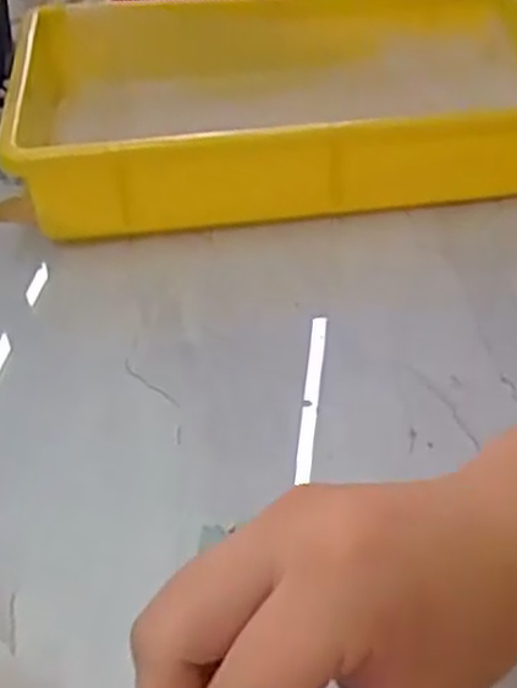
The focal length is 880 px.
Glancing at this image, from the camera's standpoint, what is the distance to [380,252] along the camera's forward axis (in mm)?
523

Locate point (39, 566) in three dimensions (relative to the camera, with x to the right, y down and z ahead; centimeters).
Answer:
(-8.6, 8.8, 35.6)

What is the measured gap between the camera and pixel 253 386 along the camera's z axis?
0.427 m

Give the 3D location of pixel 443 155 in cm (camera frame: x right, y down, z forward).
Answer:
(10.9, -11.1, 51.4)

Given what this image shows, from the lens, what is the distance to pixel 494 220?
1.773 feet

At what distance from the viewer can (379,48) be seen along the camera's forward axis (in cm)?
66.7

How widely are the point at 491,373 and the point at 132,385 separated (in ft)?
0.581

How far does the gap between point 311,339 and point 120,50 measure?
0.333 m

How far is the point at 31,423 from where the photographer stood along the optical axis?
41.9 centimetres

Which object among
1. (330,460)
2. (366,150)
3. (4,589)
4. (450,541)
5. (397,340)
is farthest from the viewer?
(366,150)

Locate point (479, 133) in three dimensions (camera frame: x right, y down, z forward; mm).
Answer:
(130, -124, 509)

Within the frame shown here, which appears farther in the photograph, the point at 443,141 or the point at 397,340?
the point at 443,141

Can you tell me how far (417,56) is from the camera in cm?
67.1

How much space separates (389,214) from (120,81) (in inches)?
10.11

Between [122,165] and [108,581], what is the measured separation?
23.4 cm

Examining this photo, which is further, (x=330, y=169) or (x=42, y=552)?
(x=330, y=169)

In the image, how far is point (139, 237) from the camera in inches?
20.86

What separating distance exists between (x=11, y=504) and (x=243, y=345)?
0.445 ft

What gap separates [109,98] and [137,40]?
0.048 meters

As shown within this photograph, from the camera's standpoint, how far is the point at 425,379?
0.426 metres

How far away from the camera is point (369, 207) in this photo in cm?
53.7

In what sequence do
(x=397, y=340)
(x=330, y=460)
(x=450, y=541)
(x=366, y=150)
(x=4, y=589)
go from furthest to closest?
(x=366, y=150), (x=397, y=340), (x=330, y=460), (x=4, y=589), (x=450, y=541)

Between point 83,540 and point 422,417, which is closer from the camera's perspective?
point 83,540
